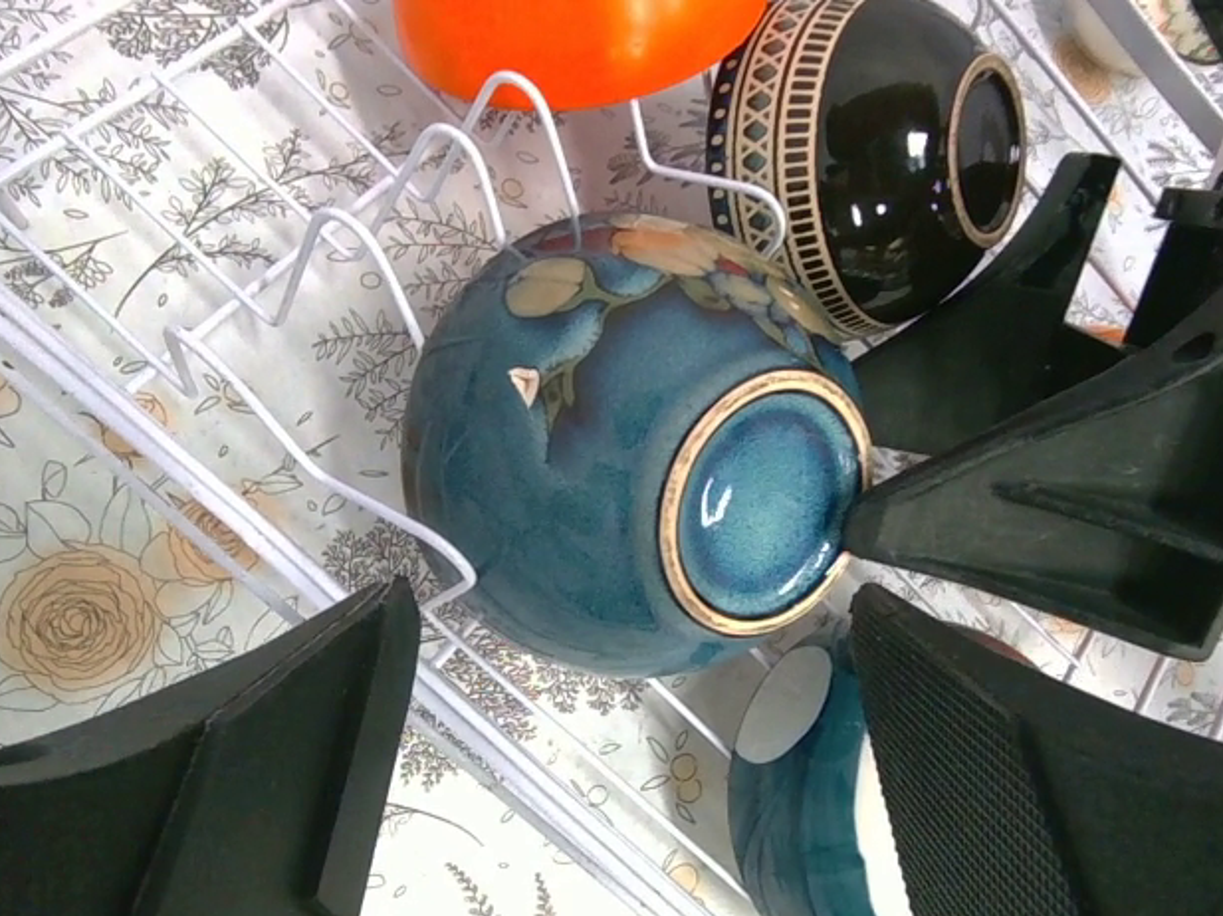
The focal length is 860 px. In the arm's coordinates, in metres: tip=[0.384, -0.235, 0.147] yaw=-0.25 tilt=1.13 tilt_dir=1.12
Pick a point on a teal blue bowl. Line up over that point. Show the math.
Teal blue bowl: at (579, 457)
Where the gripper would land: (564, 606)
Offset right in the image ≈ -0.002 m
Offset up in the image ≈ 0.029 m
Image right, in the arm's axes = (cos(yaw), sin(yaw)) = (cos(-0.25), sin(-0.25)) = (0.969, -0.247)
Image up, in the arm's axes = (-sin(yaw), cos(yaw)) = (0.247, 0.969)
Move = offset right × image right + offset up × image up = -0.002 × (0.969, -0.247) + 0.029 × (0.247, 0.969) = (0.005, 0.029) m
New position = tip + move = (0.384, -0.235) + (0.005, 0.029) = (0.389, -0.206) m
Length of the move = √(0.005² + 0.029²) = 0.029 m
Lined up before moving (within 0.02 m)? 0.029 ≥ 0.02, so no
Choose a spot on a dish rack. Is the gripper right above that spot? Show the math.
Dish rack: at (222, 328)
Where the gripper would land: (564, 606)
Offset right in the image ≈ -0.080 m
Offset up in the image ≈ 0.089 m
Image right, in the arm's axes = (cos(yaw), sin(yaw)) = (cos(-0.25), sin(-0.25)) = (0.969, -0.247)
Image up, in the arm's axes = (-sin(yaw), cos(yaw)) = (0.247, 0.969)
Move = offset right × image right + offset up × image up = -0.080 × (0.969, -0.247) + 0.089 × (0.247, 0.969) = (-0.056, 0.106) m
New position = tip + move = (0.384, -0.235) + (-0.056, 0.106) = (0.328, -0.129) m
Length of the move = √((-0.056)² + 0.106²) = 0.120 m
Lined up (within 0.02 m)? 0.120 ≥ 0.02, so no
